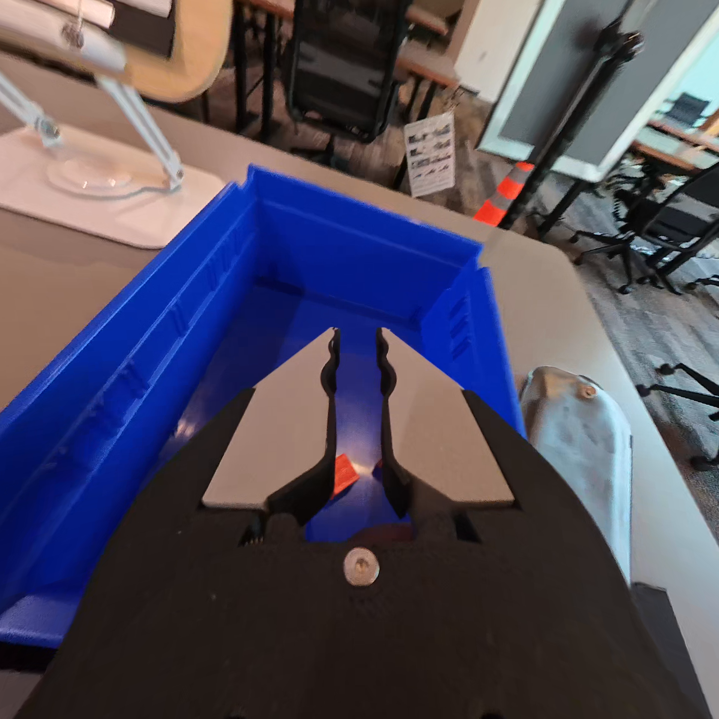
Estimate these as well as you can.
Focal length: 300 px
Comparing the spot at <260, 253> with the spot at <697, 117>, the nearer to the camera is the spot at <260, 253>.
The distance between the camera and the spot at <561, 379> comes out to thirty-three centimetres.
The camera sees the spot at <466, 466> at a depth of seven centimetres.
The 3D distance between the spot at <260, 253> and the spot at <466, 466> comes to twenty-nine centimetres.
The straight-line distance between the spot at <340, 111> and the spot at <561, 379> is one hundred eighty centimetres.
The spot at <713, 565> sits twenty-six centimetres from the camera.
